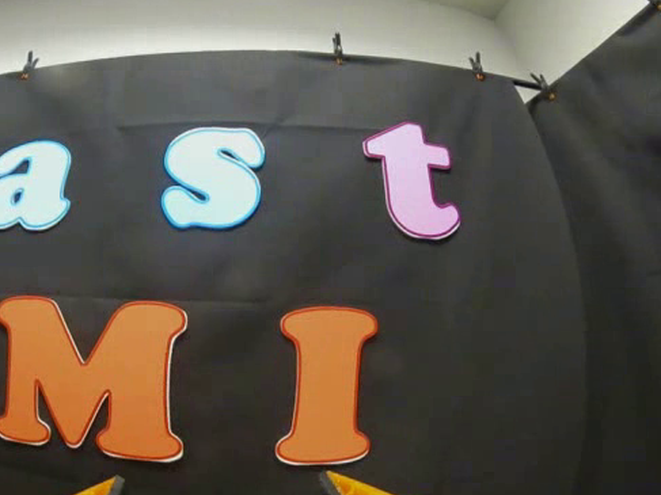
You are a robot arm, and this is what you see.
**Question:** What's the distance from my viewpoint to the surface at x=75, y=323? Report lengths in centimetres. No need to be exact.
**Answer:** 63 centimetres

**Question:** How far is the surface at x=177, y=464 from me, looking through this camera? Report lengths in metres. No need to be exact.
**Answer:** 0.59 metres

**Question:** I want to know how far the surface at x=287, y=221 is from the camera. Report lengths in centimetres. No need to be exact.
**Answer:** 77 centimetres

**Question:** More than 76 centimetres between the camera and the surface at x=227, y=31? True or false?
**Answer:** True

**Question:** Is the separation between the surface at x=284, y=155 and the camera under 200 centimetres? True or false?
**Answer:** True

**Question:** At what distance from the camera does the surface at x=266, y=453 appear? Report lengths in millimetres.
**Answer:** 622 millimetres

